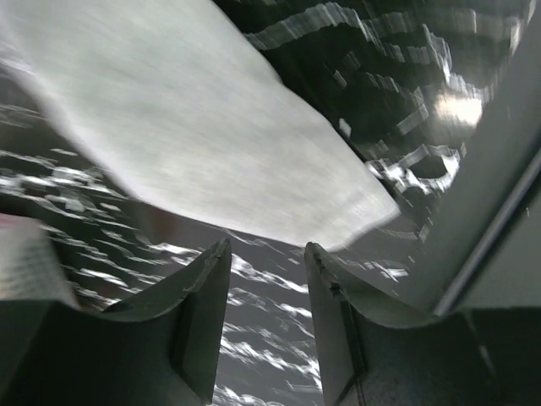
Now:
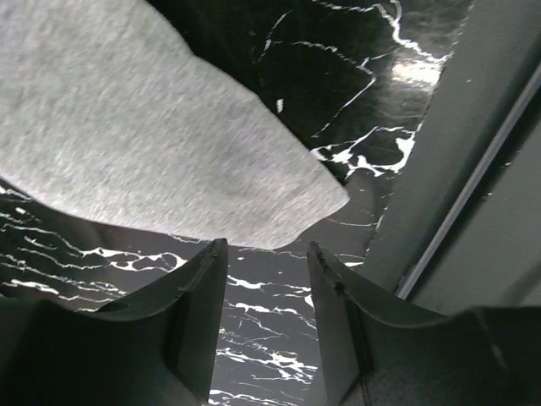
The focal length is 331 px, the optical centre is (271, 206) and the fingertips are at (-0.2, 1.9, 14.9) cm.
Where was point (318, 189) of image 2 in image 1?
[373, 201]
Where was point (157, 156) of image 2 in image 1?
[239, 161]
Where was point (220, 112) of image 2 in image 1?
[295, 130]
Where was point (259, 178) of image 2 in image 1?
[323, 187]
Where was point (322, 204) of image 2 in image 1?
[376, 214]
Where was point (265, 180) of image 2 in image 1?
[328, 189]
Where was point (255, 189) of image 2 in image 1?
[319, 195]
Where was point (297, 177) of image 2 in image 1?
[356, 188]
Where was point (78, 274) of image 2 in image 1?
[144, 268]
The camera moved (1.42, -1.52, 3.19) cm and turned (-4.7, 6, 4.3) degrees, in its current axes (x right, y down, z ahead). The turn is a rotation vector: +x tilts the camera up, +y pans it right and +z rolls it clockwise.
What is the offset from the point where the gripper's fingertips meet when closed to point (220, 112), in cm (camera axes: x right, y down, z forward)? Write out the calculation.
In image 1: (295, 130)
Lens distortion: small
Corrected for the turn = (295, 130) rotated by (4.7, -6, -4.3) degrees = (254, 101)
Parallax in x = 254 − 220 = 34 px
Pixels from centre = 254 − 271 = -17 px
Depth = (focal length × move right − pixels from centre × move ahead) / parallax = (331 × 1.42 − (-17) × 3.19) / 34 = (470.02 − (-54.23)) / 34 = 524.25 / 34 = 15.4 cm
Right of the camera = (x − centre x) × depth / focal length = (220 − 271) × 15.4 / 331 = -2.4 cm
Down from the camera = (y − centre y) × depth / focal length = (112 − 206) × 15.4 / 331 = -4.4 cm
From the fingertips = (right, down, depth) − fingertips = (-2.4, -4.4, 15.4) − (-0.2, 1.9, 14.9) = (-2.2, -6.3, 0.5) cm
Would the fingertips close on that exact spot? no
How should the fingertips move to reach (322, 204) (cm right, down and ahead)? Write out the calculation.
In image 1: (376, 214)
Lens distortion: small
Corrected for the turn = (376, 214) rotated by (4.7, -6, -4.3) degrees = (338, 181)
Parallax in y = 181 − 204 = -23 px
Pixels from centre = 181 − 206 = -25 px
Depth = (focal length × move down − pixels from centre × move ahead) / parallax = (331 × (-1.52) − (-25) × 3.19) / (-23) = (-503.12 − (-79.75)) / (-23) = -423.37 / (-23) = 18.4 cm
Right of the camera = (x − centre x) × depth / focal length = (322 − 271) × 18.4 / 331 = 2.8 cm
Down from the camera = (y − centre y) × depth / focal length = (204 − 206) × 18.4 / 331 = -0.1 cm
From the fingertips = (right, down, depth) − fingertips = (2.8, -0.1, 18.4) − (-0.2, 1.9, 14.9) = (3.0, -2.0, 3.5) cm
Would the fingertips close on that exact spot? no
